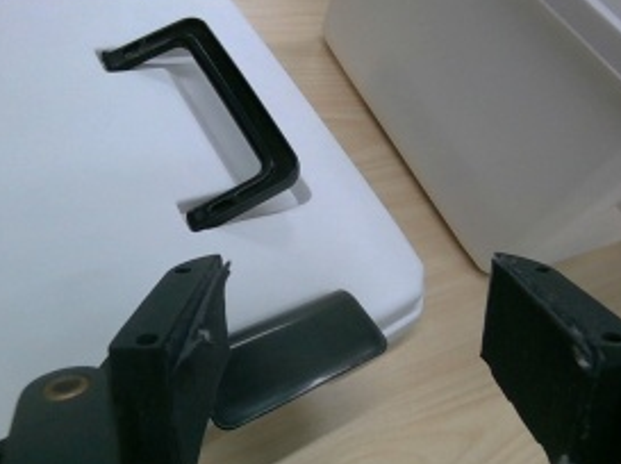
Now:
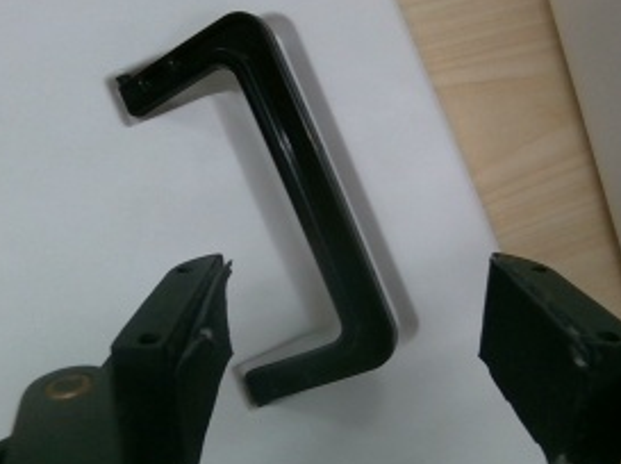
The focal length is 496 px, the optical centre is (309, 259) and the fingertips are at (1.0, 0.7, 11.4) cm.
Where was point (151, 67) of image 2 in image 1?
[128, 45]
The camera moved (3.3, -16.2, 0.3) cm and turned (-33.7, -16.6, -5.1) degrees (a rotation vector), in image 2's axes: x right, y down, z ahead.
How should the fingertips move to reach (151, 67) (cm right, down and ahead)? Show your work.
In image 1: (128, 45)
Lens distortion: small
Without the rotation = (128, 45) rotated by (33.7, 16.6, 5.1) degrees = (267, -478)
Parallax in y = -478 - 67 = -545 px
Pixels from centre = -478 - 259 = -737 px
Depth = (focal length * move down - pixels from centre * move ahead) / parallax = (496 * (-16.2) - (-737) * 0.3) / (-545) = (-8035.2 - (-221.1)) / (-545) = -7814.1 / (-545) = 14.3 cm
Right of the camera = (x - centre x) * depth / focal length = (151 - 309) * 14.3 / 496 = -4.6 cm
Down from the camera = (y - centre y) * depth / focal length = (67 - 259) * 14.3 / 496 = -5.5 cm
Offset = (right, down, depth) - fingertips = (-4.6, -5.5, 14.3) - (1.0, 0.7, 11.4) = (-5.6, -6.2, 2.9) cm
Between the fingers? no
